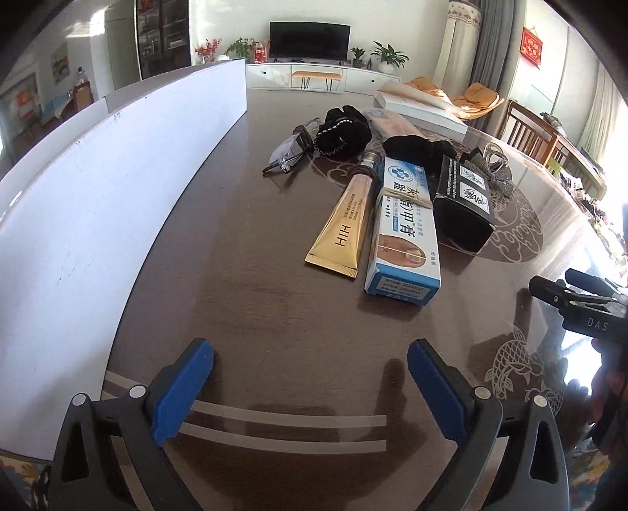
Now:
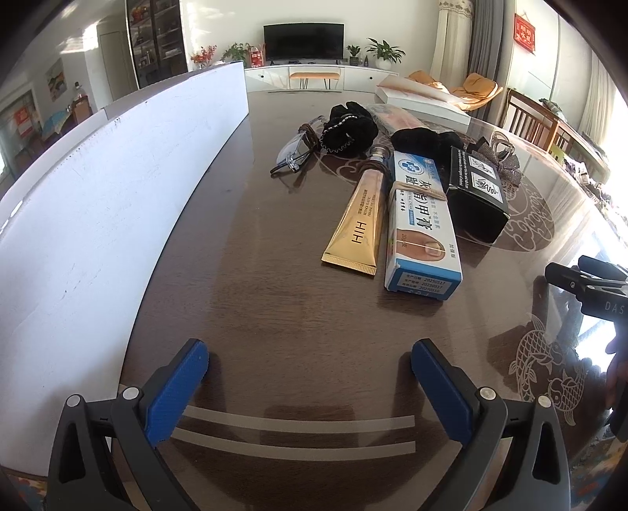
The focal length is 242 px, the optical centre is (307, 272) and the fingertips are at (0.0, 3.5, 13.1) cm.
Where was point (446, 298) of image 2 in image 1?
[424, 303]
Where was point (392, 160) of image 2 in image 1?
[382, 166]
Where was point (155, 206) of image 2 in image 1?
[150, 198]
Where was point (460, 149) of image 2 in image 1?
[453, 158]
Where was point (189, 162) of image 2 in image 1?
[184, 157]
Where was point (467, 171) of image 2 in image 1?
[456, 181]
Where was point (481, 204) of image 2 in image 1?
[467, 214]
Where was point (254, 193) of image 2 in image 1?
[245, 191]
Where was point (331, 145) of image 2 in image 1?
[324, 147]
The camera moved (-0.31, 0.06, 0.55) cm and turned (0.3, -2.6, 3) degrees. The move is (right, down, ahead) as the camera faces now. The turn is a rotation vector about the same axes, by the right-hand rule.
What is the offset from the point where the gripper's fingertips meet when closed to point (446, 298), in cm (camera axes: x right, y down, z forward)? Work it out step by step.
Match in image 1: (424, 303)
Lens distortion: too large to triangulate
Estimated depth ≈ 12.5 cm
Right of the camera ≈ 8.2 cm
Down from the camera ≈ 1.5 cm
From the fingertips = (right, down, depth) − fingertips = (8.2, 1.5, 12.5) − (0.0, 3.5, 13.1) = (8.2, -2.0, -0.6) cm
If I closed now, would that point be between the fingertips? no
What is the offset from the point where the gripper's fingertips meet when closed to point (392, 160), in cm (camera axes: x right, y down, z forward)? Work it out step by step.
Match in image 1: (382, 166)
Lens distortion: too large to triangulate
Estimated depth ≈ 19.3 cm
Right of the camera ≈ 7.7 cm
Down from the camera ≈ -10.2 cm
From the fingertips = (right, down, depth) − fingertips = (7.7, -10.2, 19.3) − (0.0, 3.5, 13.1) = (7.7, -13.7, 6.2) cm
If I closed now, would that point be between the fingertips? no
